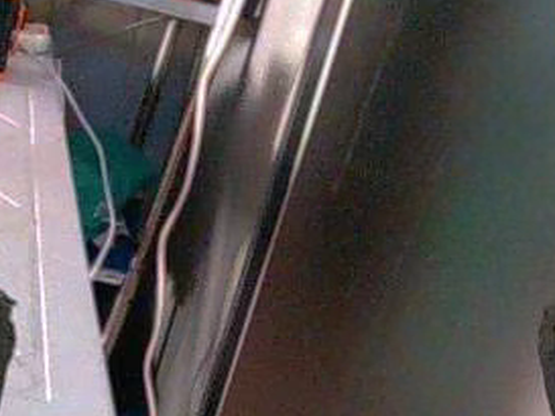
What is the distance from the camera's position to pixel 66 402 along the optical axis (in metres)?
0.32

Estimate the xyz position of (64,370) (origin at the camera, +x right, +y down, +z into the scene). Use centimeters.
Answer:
(-9.2, 7.0, 34.3)

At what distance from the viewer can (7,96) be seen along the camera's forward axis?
0.71 meters

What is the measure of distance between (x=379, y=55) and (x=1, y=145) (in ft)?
1.31

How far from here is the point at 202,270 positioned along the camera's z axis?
1029mm

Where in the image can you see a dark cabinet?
(495,173)

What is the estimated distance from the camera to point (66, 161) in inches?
23.70

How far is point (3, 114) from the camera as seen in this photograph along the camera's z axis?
2.157 feet

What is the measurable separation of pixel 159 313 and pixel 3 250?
2.257 feet

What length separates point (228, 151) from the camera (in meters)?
1.01

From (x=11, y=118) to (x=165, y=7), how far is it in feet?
1.20

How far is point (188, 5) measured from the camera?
3.216ft

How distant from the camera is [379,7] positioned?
0.81 m

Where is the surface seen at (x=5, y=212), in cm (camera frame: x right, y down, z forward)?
(-16.4, 0.2, 47.9)
